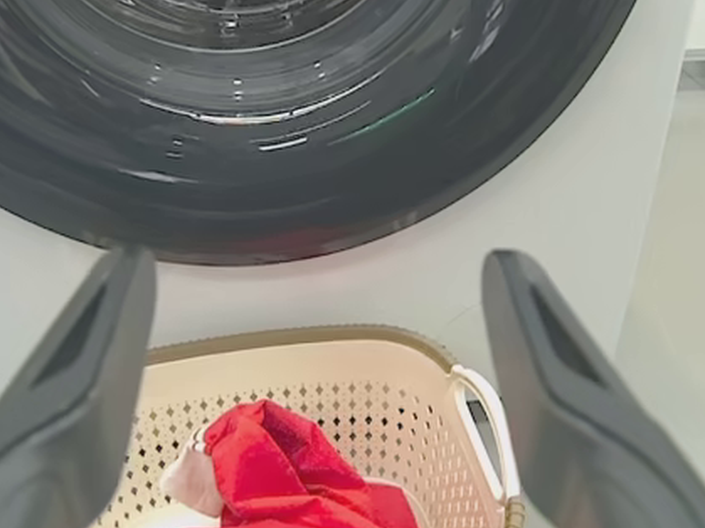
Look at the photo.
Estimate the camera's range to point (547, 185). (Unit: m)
It's about 0.567 m away.
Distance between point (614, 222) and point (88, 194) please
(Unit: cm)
It comes to 35.9 cm.
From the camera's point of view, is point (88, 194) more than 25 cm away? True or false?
True
